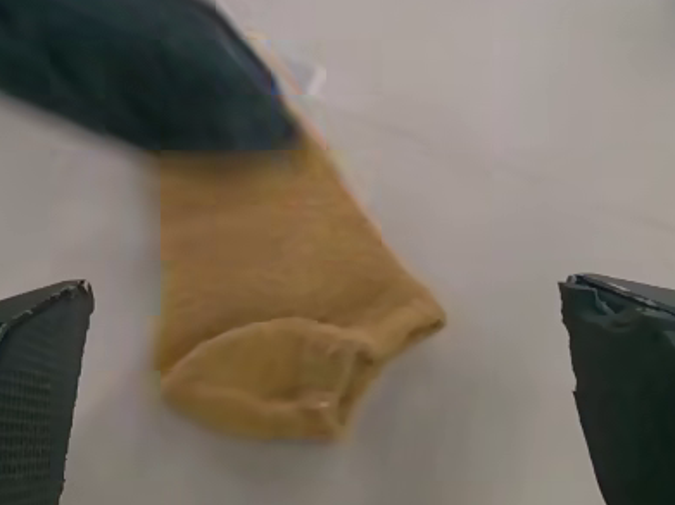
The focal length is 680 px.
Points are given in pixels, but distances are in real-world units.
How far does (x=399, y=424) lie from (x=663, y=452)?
124 mm

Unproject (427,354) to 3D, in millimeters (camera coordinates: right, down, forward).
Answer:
(27, 31, 215)

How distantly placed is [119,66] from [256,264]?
0.107 metres

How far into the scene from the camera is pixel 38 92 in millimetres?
119

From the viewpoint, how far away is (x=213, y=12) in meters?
0.131

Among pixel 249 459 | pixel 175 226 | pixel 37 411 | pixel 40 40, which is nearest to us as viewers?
pixel 37 411

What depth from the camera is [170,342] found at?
20.1 centimetres

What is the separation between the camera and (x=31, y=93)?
0.390ft

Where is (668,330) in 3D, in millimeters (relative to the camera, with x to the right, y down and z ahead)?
(36, 8, 78)

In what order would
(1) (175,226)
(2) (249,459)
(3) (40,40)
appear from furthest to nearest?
(1) (175,226) > (2) (249,459) > (3) (40,40)

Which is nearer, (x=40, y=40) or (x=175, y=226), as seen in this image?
(x=40, y=40)

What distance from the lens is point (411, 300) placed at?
0.702ft

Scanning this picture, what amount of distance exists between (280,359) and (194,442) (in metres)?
0.033

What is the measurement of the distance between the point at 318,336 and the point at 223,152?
0.064 metres

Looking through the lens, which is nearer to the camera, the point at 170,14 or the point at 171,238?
the point at 170,14

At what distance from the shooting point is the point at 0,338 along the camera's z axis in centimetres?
7.0

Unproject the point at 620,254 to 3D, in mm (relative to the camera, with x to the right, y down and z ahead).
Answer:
(106, 0, 269)

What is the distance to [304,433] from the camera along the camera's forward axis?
0.188 metres

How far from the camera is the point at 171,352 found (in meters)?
0.198

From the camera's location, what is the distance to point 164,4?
123 mm

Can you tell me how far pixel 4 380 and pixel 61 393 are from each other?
1.9 centimetres
